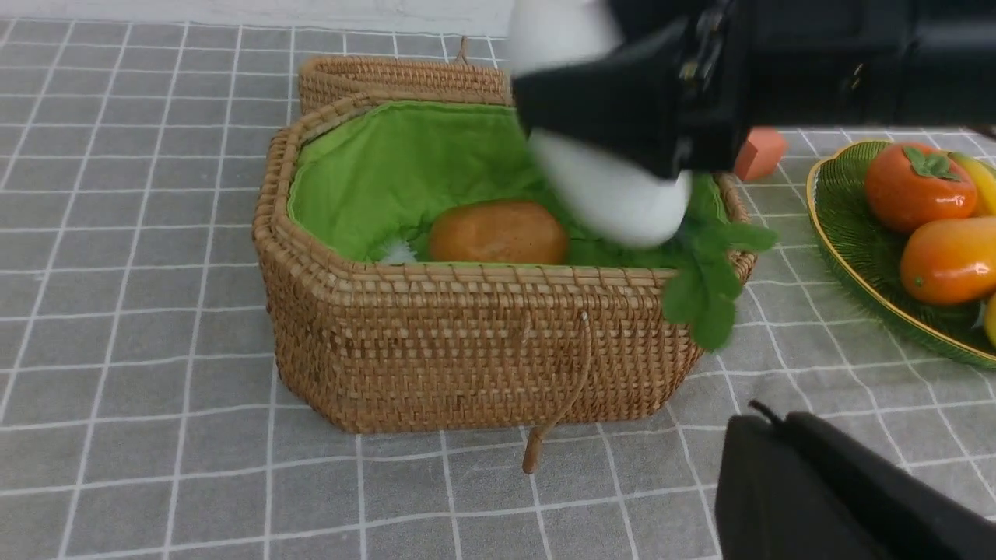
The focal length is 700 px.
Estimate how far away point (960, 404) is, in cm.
49.6
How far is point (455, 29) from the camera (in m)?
0.74
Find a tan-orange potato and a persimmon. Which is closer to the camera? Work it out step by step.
Tan-orange potato: at (498, 231), depth ≈ 44.3 cm
Persimmon: at (918, 185), depth ≈ 56.6 cm
Compare the depths: 44.3 < 56.6
Closer to the camera: tan-orange potato
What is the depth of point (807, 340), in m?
0.52
